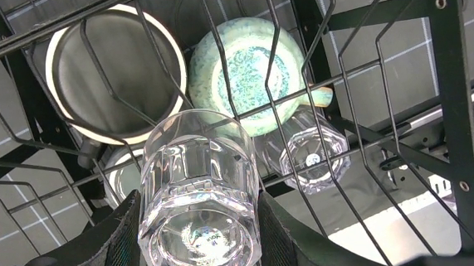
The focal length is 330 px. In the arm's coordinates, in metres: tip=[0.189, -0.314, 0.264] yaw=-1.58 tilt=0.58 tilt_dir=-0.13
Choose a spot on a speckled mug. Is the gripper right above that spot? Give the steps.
Speckled mug: at (246, 36)
Spot straight below the gripper: (201, 201)
Offset right in the picture ≈ 0.046 m
Offset up in the picture ≈ 0.080 m
Picture right, in the arm's axes = (cos(yaw), sin(yaw)) = (cos(-1.58), sin(-1.58)) = (-0.009, -1.000)
Picture up, in the arm's axes = (-sin(yaw), cos(yaw)) = (1.000, -0.009)
Move = offset right · picture right + offset up · picture up = 0.046 · (-0.009, -1.000) + 0.080 · (1.000, -0.009) = (0.080, -0.047) m
Goal = tip + move = (0.189, -0.314) + (0.080, -0.047) = (0.269, -0.361) m
Length of the move = √(0.080² + (-0.047)²) = 0.093 m
Lined up (within 0.02 m)? 0.093 ≥ 0.02, so no
